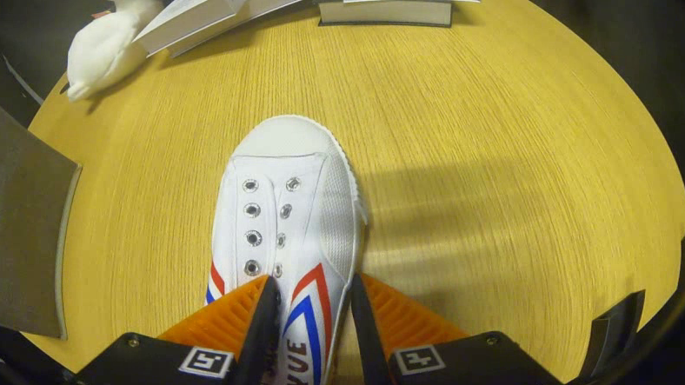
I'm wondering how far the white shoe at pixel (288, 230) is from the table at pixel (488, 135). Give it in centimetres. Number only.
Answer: 17.0
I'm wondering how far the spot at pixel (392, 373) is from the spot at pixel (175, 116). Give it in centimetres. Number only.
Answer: 32.6
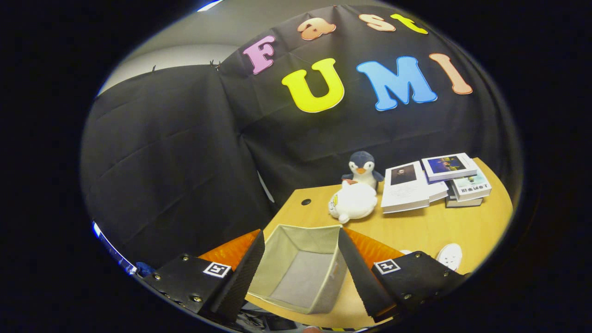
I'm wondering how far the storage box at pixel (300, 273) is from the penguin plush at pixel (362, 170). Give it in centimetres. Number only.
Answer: 48.0
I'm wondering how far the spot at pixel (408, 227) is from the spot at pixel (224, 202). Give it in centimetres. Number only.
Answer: 94.7
